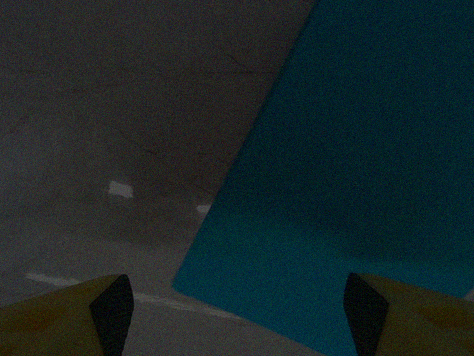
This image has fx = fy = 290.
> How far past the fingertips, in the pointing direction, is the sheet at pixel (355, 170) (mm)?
18 mm
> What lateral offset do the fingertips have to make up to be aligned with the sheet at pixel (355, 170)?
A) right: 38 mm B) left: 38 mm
A
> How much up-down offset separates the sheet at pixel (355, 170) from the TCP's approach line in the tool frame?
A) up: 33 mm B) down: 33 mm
A
